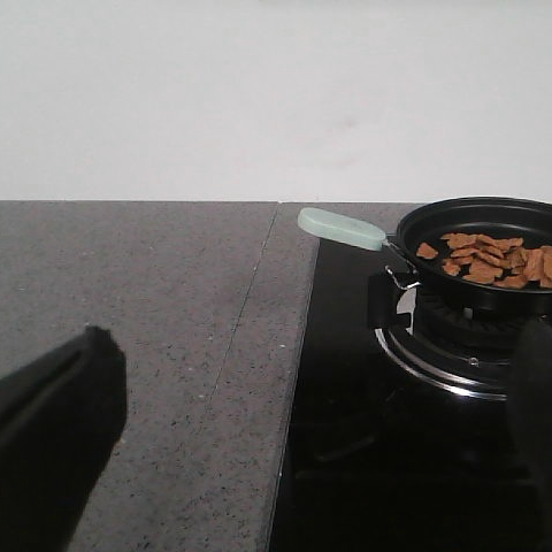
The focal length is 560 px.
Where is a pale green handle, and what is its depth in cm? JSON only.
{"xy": [326, 224], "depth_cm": 38.4}
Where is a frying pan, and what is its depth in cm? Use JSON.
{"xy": [499, 217], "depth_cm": 49.9}
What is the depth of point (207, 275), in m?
0.566
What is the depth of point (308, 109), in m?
0.663
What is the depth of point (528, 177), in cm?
69.7
